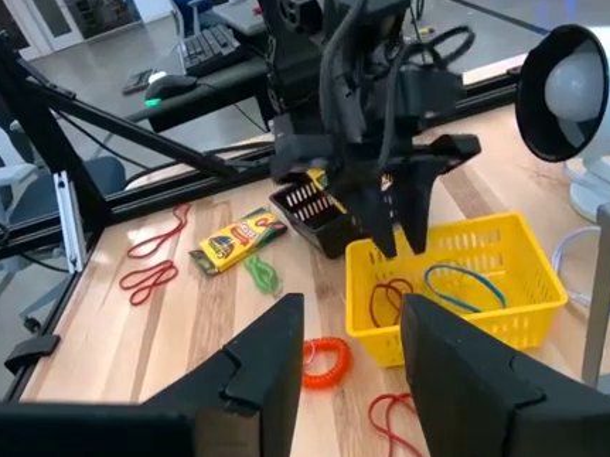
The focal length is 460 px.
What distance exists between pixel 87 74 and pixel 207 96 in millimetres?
4361

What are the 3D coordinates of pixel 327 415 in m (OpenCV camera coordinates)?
(0.017, 0.144, 0.352)

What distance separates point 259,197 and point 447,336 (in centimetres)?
60.1

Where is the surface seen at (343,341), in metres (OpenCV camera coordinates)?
(0.033, 0.099, 0.401)

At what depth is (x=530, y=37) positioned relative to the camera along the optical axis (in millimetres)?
3287

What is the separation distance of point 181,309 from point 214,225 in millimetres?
161

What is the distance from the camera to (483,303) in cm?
39.3

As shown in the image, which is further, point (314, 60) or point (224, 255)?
point (314, 60)

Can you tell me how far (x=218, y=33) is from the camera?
125.6cm

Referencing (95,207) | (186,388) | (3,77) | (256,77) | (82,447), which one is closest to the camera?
(82,447)

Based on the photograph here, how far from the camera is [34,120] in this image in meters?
0.631

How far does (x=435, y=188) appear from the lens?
0.558 metres

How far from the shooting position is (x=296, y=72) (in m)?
0.607

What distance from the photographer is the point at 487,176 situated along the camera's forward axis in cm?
54.9

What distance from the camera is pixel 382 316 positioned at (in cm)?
41.4

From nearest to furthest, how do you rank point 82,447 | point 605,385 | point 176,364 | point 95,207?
point 82,447, point 605,385, point 176,364, point 95,207

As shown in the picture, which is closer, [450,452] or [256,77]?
[450,452]

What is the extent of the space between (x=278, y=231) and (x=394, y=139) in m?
0.246

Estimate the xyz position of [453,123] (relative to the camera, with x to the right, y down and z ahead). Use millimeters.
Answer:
(221, -155, 682)

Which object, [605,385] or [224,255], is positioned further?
[224,255]

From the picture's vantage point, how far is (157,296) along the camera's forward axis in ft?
1.787

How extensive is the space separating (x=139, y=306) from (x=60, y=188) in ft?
0.853

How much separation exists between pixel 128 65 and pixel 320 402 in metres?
4.864
